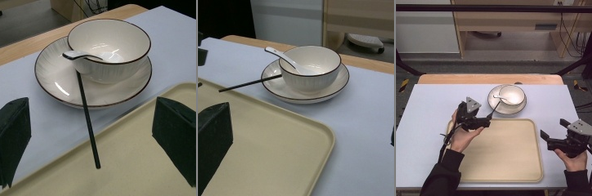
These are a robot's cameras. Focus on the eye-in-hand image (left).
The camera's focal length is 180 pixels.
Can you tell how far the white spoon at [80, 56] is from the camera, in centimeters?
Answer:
19.8
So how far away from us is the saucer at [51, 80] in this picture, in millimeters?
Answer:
276
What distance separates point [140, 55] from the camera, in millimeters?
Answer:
262
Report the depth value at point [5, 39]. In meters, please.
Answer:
1.415
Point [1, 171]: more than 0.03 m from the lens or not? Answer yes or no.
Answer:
Yes.
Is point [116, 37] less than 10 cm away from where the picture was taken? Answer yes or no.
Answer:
No.
